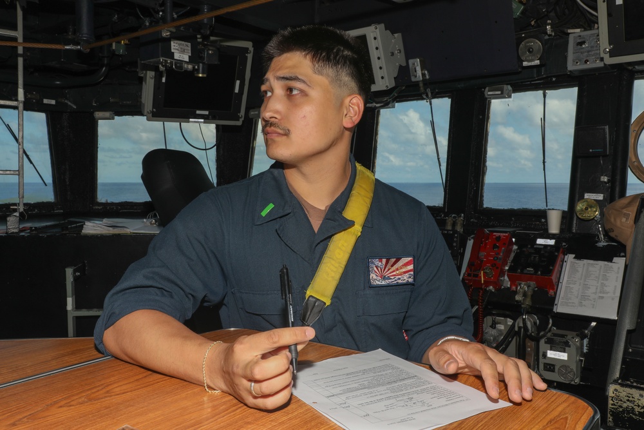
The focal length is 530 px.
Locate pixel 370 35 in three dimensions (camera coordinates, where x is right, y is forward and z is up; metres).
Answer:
(0.33, 3.55, 1.20)

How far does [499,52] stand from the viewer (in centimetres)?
324

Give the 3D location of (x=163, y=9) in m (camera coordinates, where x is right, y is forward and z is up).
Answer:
(-1.04, 3.47, 1.35)

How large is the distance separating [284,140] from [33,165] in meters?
3.88

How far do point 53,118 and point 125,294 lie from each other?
14.7 feet

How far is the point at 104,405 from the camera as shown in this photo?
84 centimetres

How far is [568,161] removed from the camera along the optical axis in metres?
3.37

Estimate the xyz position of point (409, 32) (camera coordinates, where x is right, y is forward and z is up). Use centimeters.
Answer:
(59, 358, 123)

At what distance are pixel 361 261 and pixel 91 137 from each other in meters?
4.36

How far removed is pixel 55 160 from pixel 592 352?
464cm

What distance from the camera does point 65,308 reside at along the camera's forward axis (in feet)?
10.7

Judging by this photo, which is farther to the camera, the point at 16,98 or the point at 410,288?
the point at 16,98

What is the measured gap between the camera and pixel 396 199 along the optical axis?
1611 mm

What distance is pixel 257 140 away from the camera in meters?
5.03

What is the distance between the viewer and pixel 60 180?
196 inches

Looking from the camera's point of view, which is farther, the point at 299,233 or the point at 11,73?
the point at 11,73

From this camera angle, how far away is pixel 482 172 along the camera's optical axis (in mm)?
3725

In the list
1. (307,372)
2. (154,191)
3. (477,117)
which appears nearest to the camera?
(307,372)

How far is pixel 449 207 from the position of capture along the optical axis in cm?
380

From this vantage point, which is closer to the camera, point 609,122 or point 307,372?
point 307,372

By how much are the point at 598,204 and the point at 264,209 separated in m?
2.49

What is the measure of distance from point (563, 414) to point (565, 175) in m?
2.88

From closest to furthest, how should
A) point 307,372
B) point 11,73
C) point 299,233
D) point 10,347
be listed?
point 307,372
point 10,347
point 299,233
point 11,73
